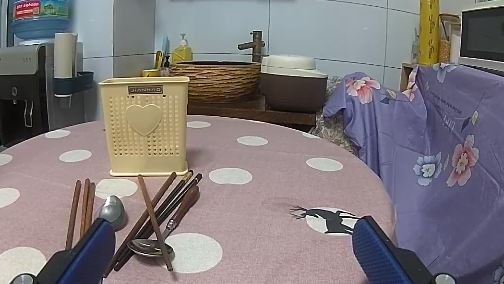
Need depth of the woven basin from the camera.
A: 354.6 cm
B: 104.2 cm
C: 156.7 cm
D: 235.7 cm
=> B
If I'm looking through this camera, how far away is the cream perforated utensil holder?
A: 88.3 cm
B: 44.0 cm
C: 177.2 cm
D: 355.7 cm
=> B
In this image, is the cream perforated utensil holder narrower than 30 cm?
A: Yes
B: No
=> A
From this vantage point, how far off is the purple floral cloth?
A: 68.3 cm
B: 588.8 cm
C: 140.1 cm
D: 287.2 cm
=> A
